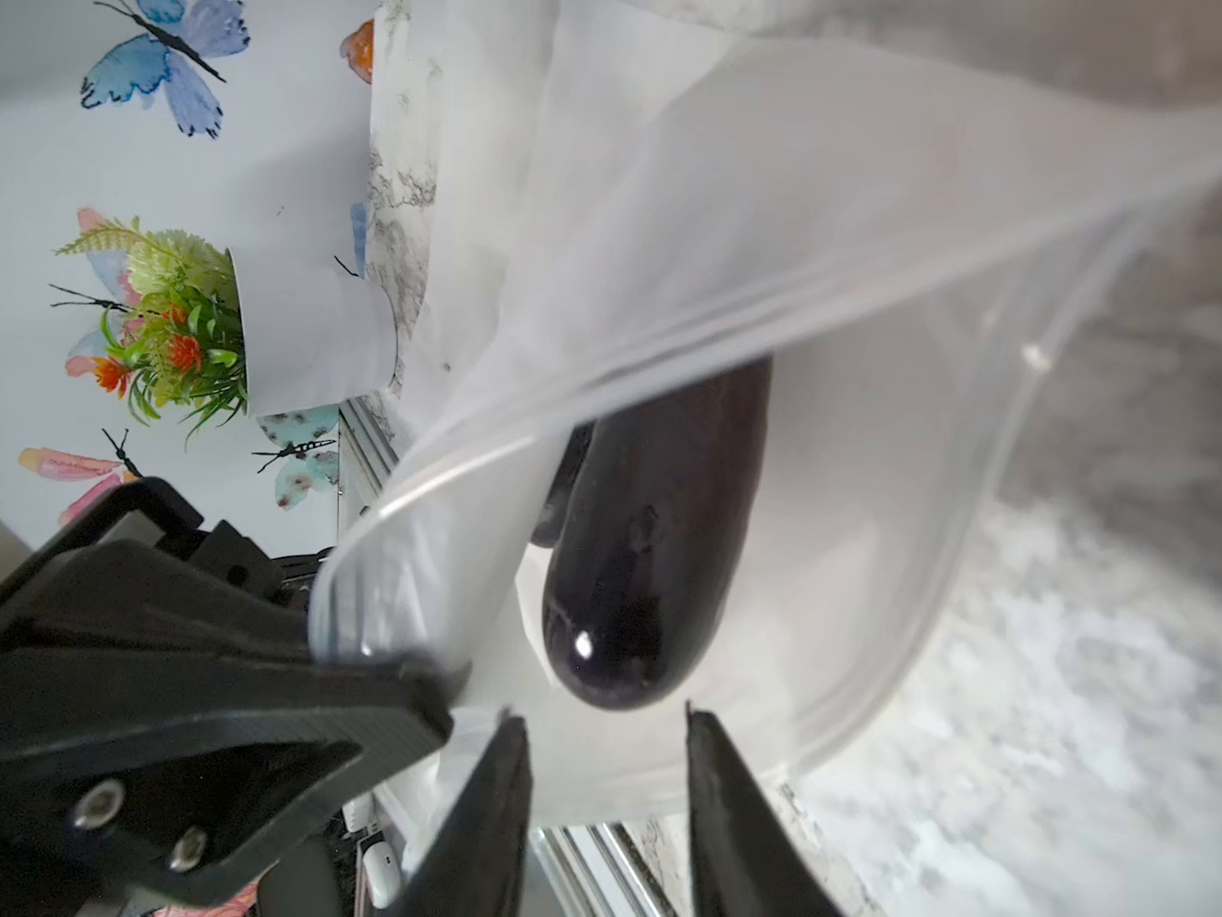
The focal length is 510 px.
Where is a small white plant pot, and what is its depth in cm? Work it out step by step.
Pixel: (317, 316)
Endpoints: (243, 332), (391, 315)
Span in the image = sqrt((391 - 243)^2 + (332 - 315)^2) = 149 px
Real span: about 11.3 cm
Distance = focal length * real span / span in the image = 510 * 11.3 / 149 = 38.7 cm
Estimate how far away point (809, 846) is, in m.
0.181
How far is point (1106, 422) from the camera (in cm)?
11.3
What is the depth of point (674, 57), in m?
0.192
